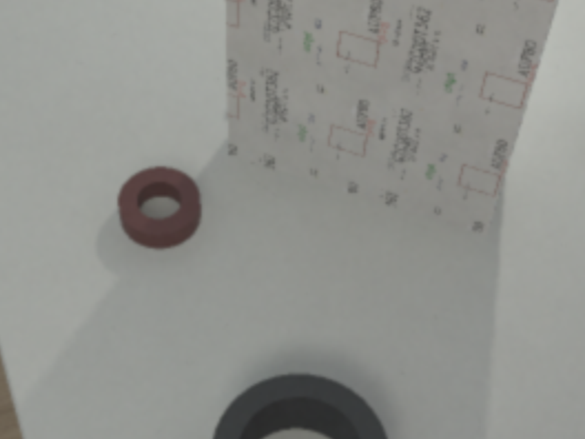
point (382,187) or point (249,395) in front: Point (249,395)
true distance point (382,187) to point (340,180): 32 millimeters
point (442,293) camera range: 846 millimeters
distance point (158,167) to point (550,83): 321 millimeters
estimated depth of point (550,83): 958 millimeters
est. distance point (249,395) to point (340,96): 210 millimeters
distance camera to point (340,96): 807 millimeters
